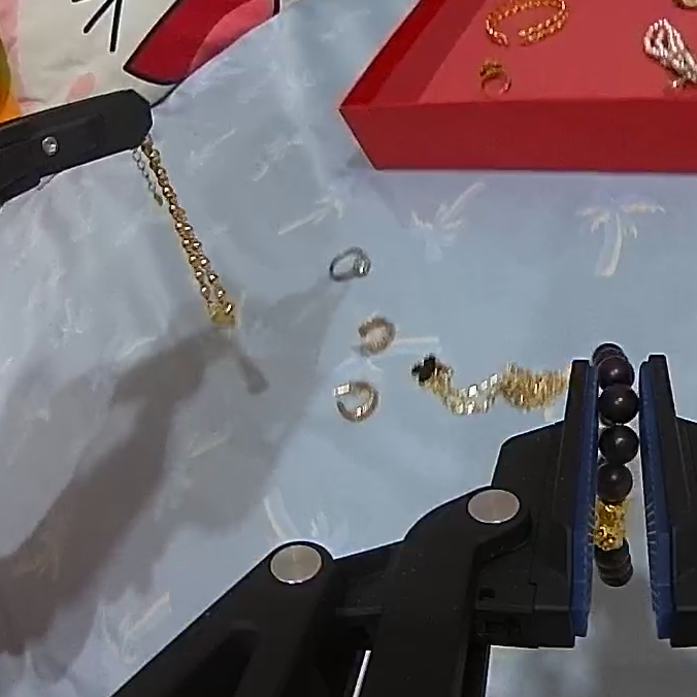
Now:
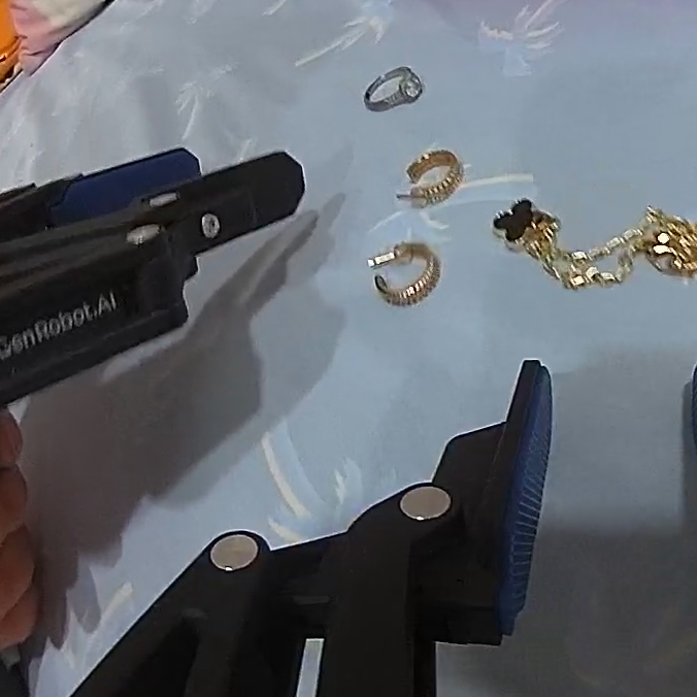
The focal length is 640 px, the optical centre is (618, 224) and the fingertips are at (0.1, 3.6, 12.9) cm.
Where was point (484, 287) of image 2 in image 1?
[405, 412]
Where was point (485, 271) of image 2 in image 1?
[405, 402]
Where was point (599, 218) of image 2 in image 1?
[478, 367]
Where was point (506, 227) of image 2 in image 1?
[420, 372]
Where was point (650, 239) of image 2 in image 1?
[506, 383]
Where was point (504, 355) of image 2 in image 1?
[418, 459]
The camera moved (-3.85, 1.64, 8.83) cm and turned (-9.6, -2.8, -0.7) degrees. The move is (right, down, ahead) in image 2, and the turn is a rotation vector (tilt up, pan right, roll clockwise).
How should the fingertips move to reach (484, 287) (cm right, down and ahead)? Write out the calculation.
In image 1: (405, 412)
Lens distortion: too large to triangulate
Estimated depth ≈ 15.5 cm
Right of the camera = (x - centre x) * depth / focal length = (484 - 618) * 15.5 / 640 = -3.2 cm
Down from the camera = (y - centre y) * depth / focal length = (287 - 224) * 15.5 / 640 = 1.5 cm
Offset = (right, down, depth) - fingertips = (-3.2, 1.5, 15.5) - (0.1, 3.6, 12.9) = (-3.3, -2.1, 2.6) cm
Between the fingers? no
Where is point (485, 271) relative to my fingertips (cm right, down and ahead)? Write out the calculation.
In image 1: (405, 402)
Lens distortion: too large to triangulate
Estimated depth ≈ 15.8 cm
Right of the camera = (x - centre x) * depth / focal length = (485 - 618) * 15.8 / 640 = -3.3 cm
Down from the camera = (y - centre y) * depth / focal length = (271 - 224) * 15.8 / 640 = 1.2 cm
Offset = (right, down, depth) - fingertips = (-3.3, 1.2, 15.8) - (0.1, 3.6, 12.9) = (-3.4, -2.4, 2.9) cm
Between the fingers? no
